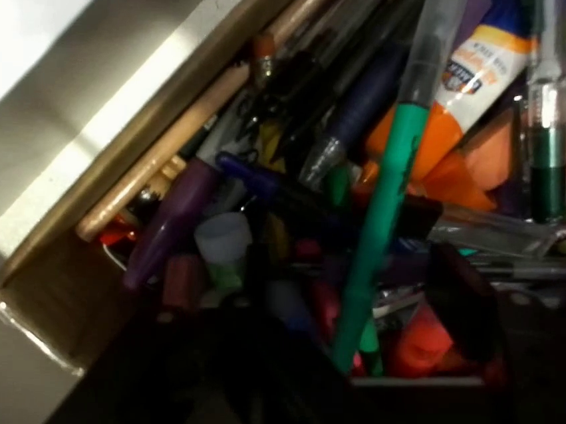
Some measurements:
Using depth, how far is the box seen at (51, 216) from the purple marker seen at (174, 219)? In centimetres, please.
The distance is about 4.8cm.
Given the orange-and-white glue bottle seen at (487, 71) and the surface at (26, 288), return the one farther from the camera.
The orange-and-white glue bottle seen at (487, 71), by depth.
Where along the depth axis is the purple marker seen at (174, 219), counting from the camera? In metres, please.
About 0.168m from the camera.
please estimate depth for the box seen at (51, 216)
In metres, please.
About 0.126m from the camera.
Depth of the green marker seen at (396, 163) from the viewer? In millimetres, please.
About 147mm from the camera.
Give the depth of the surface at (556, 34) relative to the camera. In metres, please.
Maybe 0.163m.
